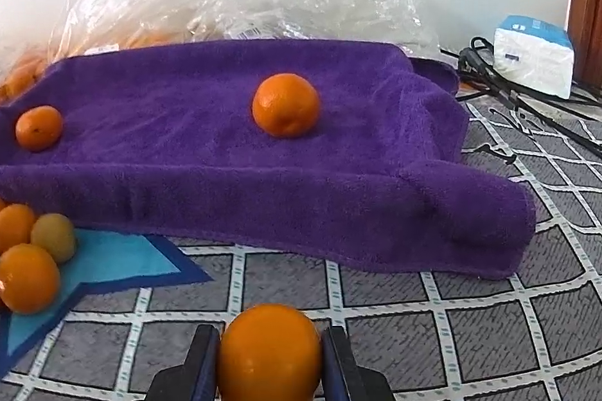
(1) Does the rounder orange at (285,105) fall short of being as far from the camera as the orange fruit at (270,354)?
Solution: no
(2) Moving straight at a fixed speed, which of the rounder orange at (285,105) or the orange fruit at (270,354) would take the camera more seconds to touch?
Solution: the rounder orange
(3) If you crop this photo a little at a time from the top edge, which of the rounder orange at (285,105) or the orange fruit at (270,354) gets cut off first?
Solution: the rounder orange
